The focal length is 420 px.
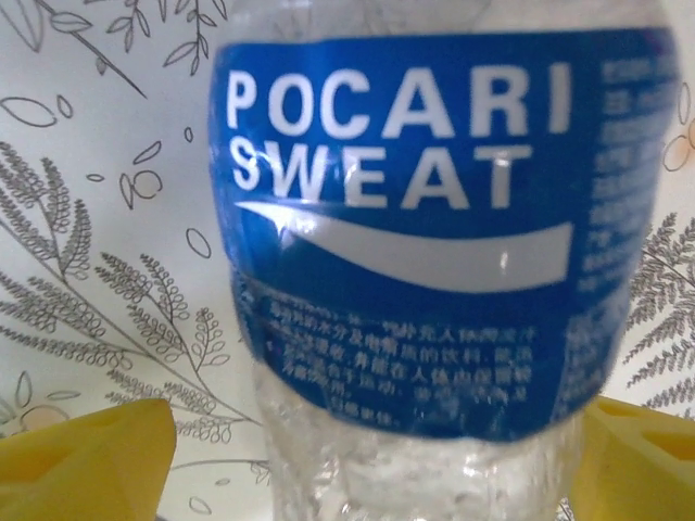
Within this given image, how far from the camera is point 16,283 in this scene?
0.091 metres

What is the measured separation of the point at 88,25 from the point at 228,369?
0.081m

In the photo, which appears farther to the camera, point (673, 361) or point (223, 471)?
point (673, 361)

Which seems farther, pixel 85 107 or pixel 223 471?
pixel 223 471

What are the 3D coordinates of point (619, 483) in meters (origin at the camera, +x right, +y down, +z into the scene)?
(0.045, 0.037, 0.070)

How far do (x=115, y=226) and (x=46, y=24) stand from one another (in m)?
0.039

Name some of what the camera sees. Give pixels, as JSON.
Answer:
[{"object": "clear Pocari Sweat bottle", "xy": [424, 240]}]

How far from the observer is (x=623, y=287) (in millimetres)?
133

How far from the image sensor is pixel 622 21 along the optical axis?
0.324 ft

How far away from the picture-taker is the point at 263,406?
118 millimetres

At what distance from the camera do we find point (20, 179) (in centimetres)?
8.3

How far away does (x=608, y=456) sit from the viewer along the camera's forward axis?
73 millimetres

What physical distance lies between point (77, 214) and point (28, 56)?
0.030 meters

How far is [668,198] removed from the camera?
12.6 centimetres

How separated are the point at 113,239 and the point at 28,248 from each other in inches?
0.66

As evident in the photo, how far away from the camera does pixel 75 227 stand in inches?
3.52

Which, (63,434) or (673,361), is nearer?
(63,434)

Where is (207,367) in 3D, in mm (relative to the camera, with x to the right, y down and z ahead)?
(-37, 28, 110)
